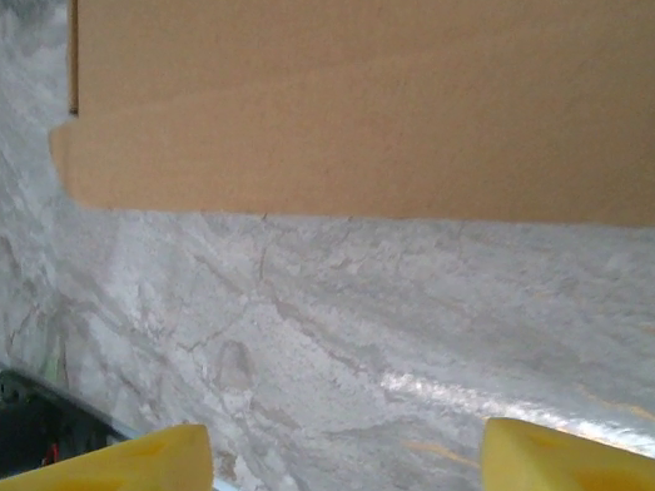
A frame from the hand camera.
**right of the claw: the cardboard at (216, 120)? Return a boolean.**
false

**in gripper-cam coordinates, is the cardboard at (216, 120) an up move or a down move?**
up

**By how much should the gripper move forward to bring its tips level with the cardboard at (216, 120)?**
13.7 centimeters

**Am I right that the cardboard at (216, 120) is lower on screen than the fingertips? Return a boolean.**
false

